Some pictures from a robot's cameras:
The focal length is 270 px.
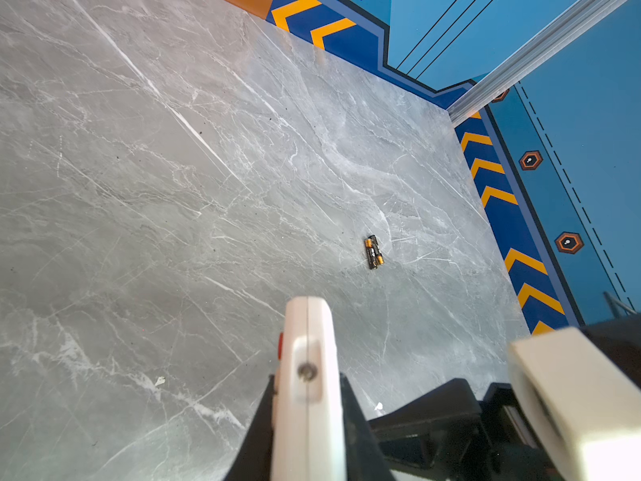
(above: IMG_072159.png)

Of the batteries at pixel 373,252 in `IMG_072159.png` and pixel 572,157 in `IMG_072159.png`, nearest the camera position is the batteries at pixel 373,252 in `IMG_072159.png`.
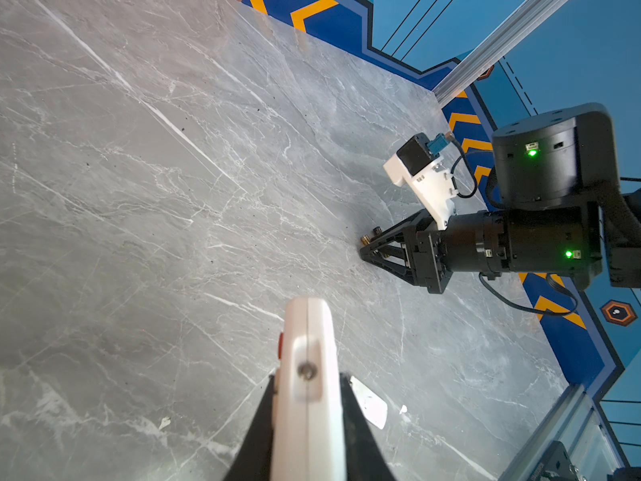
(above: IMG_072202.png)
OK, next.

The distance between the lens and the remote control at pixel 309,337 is 8 cm.
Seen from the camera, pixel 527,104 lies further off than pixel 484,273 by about 37 cm.
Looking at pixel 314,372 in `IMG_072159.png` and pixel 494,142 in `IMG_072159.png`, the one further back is pixel 494,142 in `IMG_072159.png`.
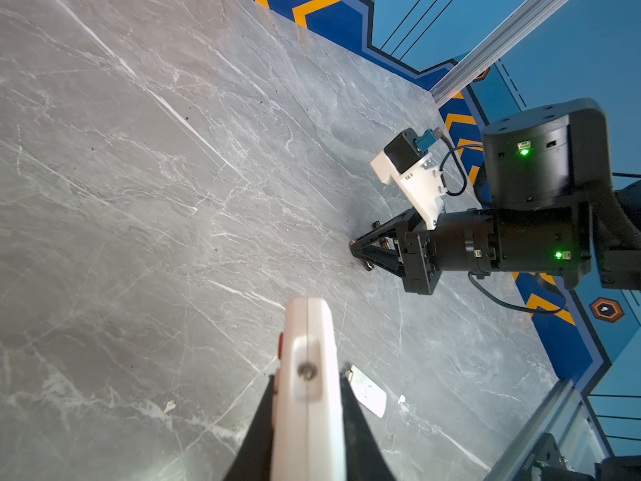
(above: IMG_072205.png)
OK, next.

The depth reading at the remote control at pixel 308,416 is 6 cm.
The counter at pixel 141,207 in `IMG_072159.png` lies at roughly 26 cm from the camera.
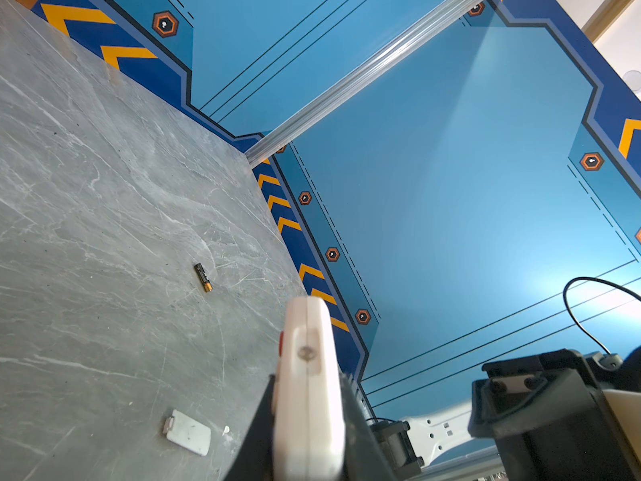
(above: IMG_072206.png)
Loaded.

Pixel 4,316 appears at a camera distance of 19 cm.
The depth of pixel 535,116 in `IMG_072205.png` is 21 cm.
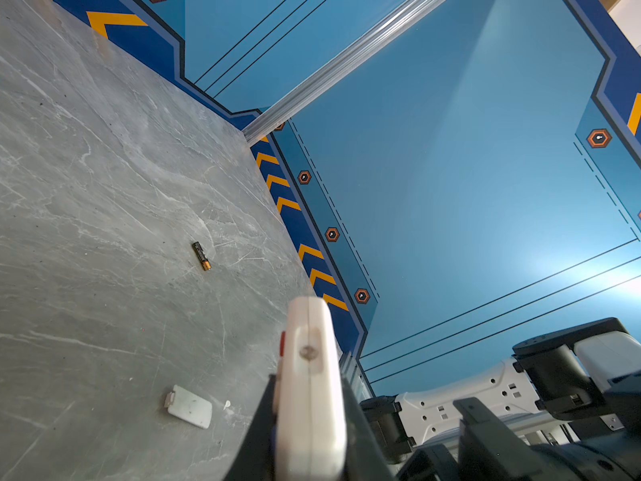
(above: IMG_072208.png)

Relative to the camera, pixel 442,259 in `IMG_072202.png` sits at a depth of 29 cm.
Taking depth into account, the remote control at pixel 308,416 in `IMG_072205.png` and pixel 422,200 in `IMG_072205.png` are 25 cm apart.
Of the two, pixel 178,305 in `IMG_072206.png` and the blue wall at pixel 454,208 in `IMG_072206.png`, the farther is the blue wall at pixel 454,208 in `IMG_072206.png`.
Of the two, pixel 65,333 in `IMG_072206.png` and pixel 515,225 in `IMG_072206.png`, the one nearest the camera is pixel 65,333 in `IMG_072206.png`.
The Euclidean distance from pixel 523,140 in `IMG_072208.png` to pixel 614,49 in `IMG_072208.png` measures 25 cm.
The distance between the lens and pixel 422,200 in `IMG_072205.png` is 27 cm.
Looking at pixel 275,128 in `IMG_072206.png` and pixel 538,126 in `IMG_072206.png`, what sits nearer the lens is pixel 538,126 in `IMG_072206.png`.
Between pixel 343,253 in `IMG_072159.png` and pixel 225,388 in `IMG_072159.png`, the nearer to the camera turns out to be pixel 225,388 in `IMG_072159.png`.
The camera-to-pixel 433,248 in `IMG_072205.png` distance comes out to 28 cm.
